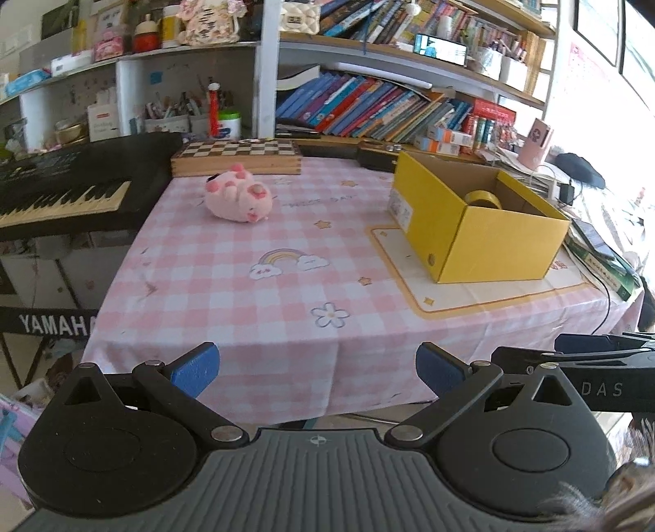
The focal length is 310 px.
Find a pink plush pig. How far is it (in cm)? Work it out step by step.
Position in the image: (240, 195)
Endpoints: (220, 218), (254, 179)
Span in pixels = sqrt((254 - 220)^2 + (218 - 179)^2) = 52 px
Real span ≈ 7.9 cm
Depth = focal length * real span / span in pixels = 310 * 7.9 / 52 = 47.1 cm
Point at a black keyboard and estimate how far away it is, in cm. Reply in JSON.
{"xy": [61, 192], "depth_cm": 50.0}
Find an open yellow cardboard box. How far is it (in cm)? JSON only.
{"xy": [491, 233], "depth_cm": 34.7}
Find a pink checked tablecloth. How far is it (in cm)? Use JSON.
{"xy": [254, 295], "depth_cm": 34.5}
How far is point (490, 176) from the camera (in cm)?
52.6
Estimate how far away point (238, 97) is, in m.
0.86
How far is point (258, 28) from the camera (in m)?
0.57
